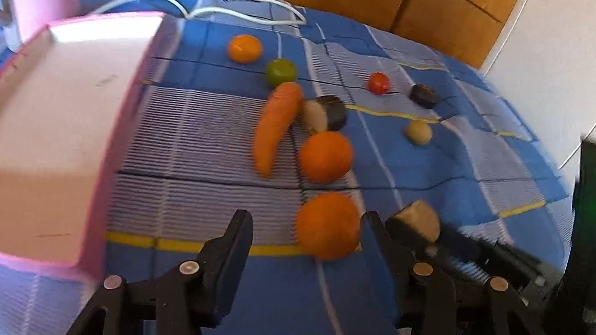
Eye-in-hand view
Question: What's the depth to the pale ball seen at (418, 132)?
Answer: Roughly 27 cm from the viewpoint.

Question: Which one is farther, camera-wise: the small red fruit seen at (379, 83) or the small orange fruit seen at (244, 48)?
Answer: That's the small red fruit.

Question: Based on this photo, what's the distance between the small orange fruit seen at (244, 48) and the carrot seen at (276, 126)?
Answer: About 13 cm.

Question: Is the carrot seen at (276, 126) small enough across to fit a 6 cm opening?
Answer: yes

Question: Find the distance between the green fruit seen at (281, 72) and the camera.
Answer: Around 26 cm.

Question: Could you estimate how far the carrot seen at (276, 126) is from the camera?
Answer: Its depth is about 20 cm.

